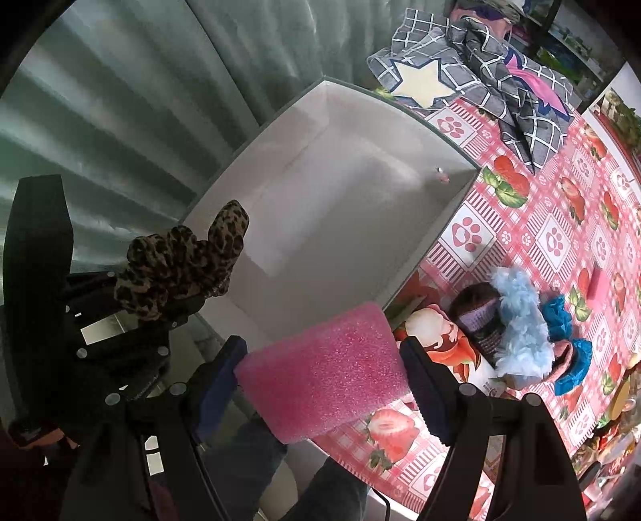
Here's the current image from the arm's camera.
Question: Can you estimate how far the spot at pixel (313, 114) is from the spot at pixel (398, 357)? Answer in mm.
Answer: Approximately 288 mm

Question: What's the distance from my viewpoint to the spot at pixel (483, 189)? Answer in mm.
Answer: Approximately 282 mm

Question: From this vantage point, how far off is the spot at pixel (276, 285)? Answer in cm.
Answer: Approximately 29.6 cm

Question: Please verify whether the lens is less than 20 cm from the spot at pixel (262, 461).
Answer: Nope

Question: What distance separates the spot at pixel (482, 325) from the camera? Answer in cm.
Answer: Approximately 22.4 cm

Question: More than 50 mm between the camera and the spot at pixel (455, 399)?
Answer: Yep

